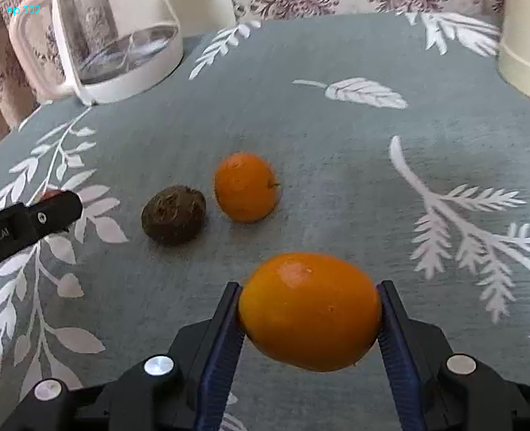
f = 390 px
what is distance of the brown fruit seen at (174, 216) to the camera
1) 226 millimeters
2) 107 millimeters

1) 226 millimeters

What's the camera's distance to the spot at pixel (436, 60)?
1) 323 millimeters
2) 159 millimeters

1) 323 millimeters

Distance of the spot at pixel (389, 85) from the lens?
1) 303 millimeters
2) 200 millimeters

1) 303 millimeters

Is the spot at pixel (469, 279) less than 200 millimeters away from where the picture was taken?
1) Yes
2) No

1) Yes

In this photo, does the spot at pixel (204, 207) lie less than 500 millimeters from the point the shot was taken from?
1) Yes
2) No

1) Yes

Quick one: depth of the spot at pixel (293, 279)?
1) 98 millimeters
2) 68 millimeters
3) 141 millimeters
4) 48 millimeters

1) 98 millimeters

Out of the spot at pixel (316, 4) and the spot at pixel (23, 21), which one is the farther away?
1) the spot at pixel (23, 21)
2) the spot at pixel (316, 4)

2) the spot at pixel (316, 4)

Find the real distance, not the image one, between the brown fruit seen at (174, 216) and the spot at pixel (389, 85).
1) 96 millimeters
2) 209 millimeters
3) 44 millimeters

2) 209 millimeters

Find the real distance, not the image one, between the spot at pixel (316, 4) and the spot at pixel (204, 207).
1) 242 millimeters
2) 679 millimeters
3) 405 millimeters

3) 405 millimeters

